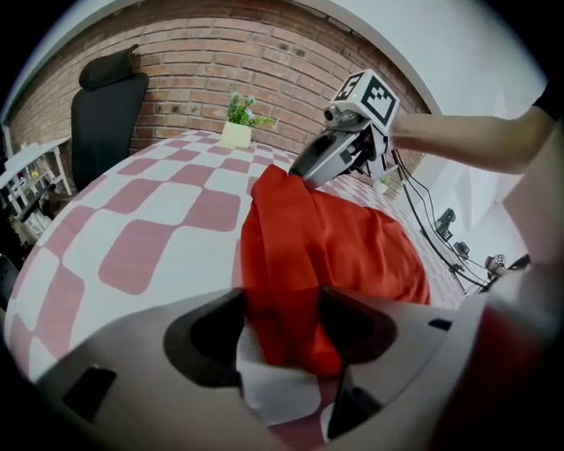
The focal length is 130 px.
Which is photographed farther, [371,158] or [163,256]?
[371,158]

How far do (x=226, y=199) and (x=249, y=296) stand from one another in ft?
0.491

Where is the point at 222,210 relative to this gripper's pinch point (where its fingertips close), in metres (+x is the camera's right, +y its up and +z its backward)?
(-0.093, 0.074, -0.064)

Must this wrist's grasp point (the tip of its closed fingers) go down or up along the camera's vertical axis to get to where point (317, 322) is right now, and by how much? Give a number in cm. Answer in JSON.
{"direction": "down", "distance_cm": 1.9}

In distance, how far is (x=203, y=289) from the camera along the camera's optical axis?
9.7 centimetres

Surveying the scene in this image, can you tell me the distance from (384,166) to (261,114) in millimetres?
545

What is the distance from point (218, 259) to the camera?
0.123m

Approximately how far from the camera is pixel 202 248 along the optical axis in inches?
4.85

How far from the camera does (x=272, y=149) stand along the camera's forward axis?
1.776 ft

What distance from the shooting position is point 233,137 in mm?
374

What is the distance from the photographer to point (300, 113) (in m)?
0.487

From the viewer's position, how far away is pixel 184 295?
0.087 metres

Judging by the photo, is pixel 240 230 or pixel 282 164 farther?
pixel 282 164

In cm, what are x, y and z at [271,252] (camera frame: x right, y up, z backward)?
(-1.0, -2.2, -10.7)

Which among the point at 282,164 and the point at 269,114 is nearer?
the point at 282,164

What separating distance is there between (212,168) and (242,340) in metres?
0.294

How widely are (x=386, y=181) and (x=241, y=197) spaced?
1027mm

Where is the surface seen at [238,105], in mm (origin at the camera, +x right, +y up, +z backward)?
(-145, 388, -330)

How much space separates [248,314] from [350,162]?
0.725 ft

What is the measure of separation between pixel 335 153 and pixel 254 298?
192 mm

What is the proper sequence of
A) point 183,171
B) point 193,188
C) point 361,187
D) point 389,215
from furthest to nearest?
point 361,187, point 389,215, point 183,171, point 193,188

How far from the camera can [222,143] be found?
0.387 metres

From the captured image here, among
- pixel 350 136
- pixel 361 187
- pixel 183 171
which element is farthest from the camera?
pixel 361 187

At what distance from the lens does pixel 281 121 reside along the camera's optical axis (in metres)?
0.504

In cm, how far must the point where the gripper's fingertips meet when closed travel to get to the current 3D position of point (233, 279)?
5.4

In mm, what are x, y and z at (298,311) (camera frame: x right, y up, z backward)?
(11, -63, -87)

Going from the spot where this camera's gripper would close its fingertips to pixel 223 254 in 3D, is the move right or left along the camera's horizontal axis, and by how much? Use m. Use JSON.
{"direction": "left", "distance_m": 0.070}
